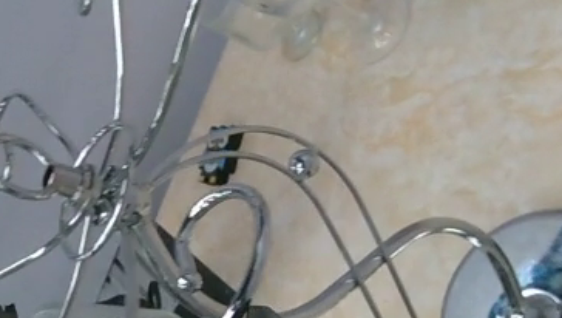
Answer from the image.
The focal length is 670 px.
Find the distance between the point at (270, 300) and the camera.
65.4 cm
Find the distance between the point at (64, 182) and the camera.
24.3 cm
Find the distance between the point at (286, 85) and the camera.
74.6 cm
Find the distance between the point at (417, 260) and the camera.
53.9 cm
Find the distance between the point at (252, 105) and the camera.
78.3 cm
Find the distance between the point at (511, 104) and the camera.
52.5 cm
